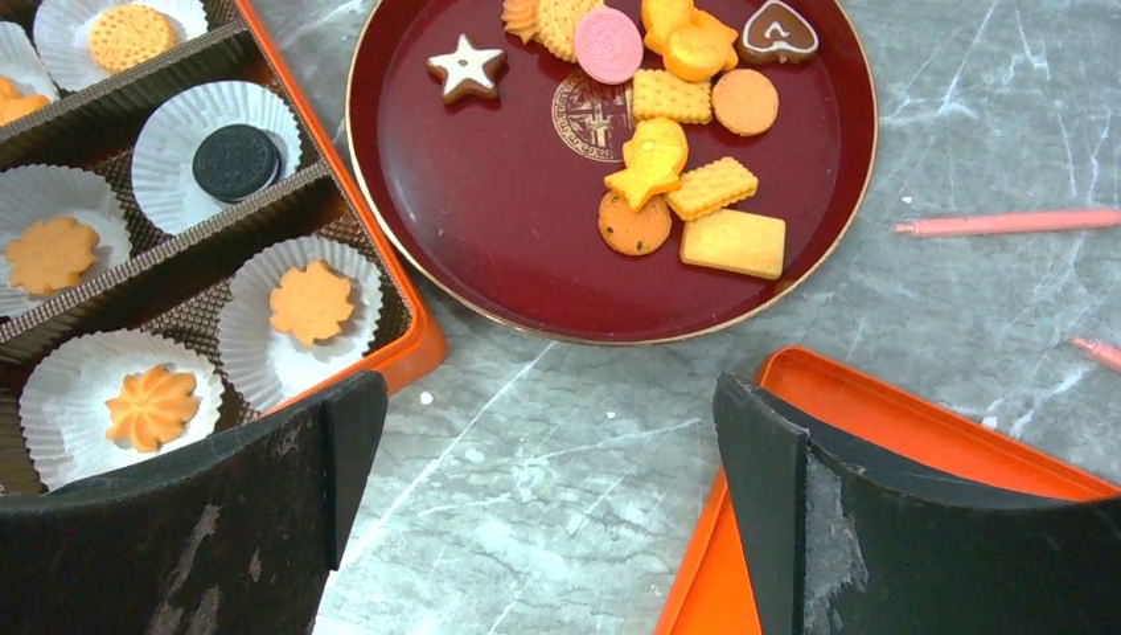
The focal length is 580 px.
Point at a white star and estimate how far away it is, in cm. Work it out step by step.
Pixel: (464, 62)
Opposite edges: (433, 67), (493, 60)
Span in pixels = sqrt((493 - 433)^2 + (67 - 60)^2) = 60 px
Physical span ≈ 3.7 cm
Distance from the camera = focal length * physical span / span in pixels = 580 * 3.7 / 60 = 35.8 cm
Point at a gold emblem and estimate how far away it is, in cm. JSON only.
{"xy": [594, 126], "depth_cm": 34.3}
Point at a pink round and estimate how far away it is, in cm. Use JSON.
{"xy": [608, 40], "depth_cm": 34.1}
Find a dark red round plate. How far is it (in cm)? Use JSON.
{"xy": [484, 171], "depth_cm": 33.5}
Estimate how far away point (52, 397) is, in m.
0.285
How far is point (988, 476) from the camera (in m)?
0.294
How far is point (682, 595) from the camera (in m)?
0.270
